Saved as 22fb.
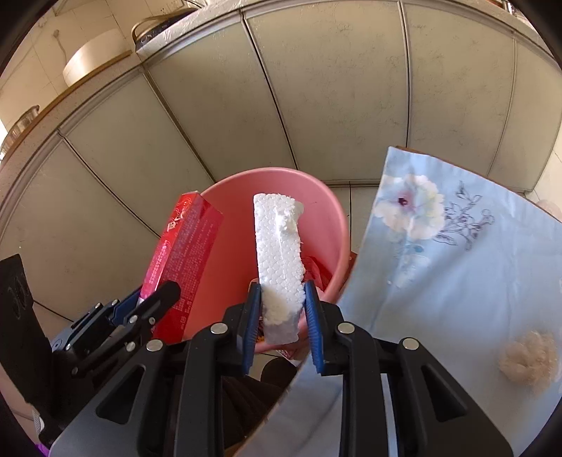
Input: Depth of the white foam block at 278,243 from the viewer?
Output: 5.2 inches
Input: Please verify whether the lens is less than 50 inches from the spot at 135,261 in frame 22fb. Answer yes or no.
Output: Yes
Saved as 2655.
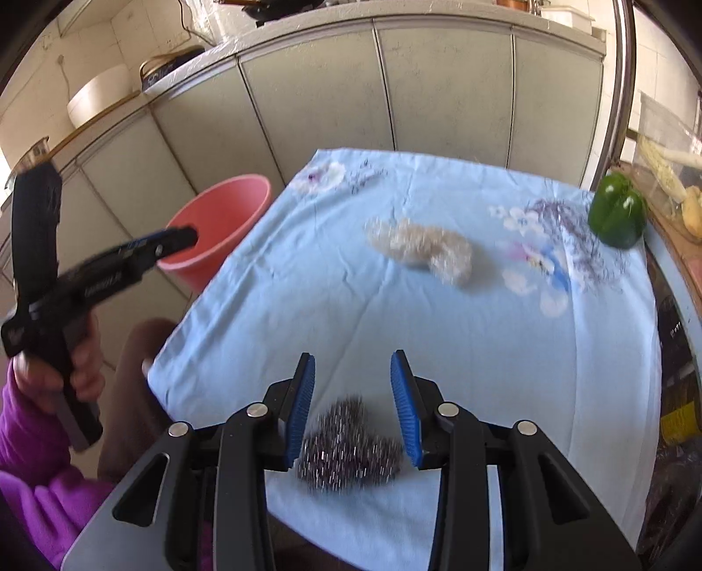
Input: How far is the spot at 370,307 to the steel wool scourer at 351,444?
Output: 5.0 inches
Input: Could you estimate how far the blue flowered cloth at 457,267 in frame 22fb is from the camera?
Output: 5.7 inches
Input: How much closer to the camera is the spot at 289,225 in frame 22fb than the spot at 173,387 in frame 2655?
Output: 2.8 inches
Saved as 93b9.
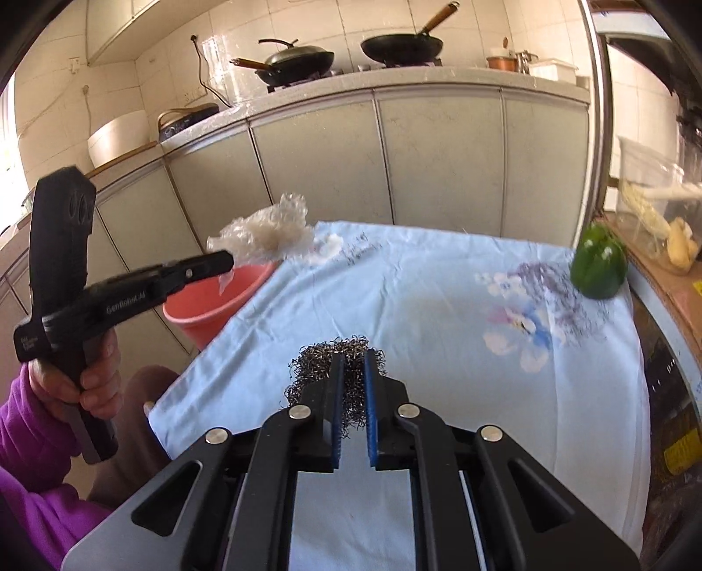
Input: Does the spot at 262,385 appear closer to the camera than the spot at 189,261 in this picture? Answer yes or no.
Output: No
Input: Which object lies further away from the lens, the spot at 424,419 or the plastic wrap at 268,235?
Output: The plastic wrap at 268,235
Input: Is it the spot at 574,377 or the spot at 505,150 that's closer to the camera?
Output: The spot at 574,377
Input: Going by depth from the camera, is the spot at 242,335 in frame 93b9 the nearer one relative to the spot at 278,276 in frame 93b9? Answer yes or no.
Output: Yes
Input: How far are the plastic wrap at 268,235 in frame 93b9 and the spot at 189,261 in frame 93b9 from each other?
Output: 2.7 inches
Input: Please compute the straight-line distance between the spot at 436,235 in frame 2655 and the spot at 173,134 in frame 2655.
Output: 38.8 inches
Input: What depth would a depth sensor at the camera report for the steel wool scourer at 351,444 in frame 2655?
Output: 5.3 inches
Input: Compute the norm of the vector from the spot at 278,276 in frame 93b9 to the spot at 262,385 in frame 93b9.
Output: 7.1 inches
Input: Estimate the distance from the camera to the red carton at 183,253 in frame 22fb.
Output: 6.5 inches
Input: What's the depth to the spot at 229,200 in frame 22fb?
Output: 11.8 inches
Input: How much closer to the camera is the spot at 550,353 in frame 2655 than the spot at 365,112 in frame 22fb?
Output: 13.9 inches
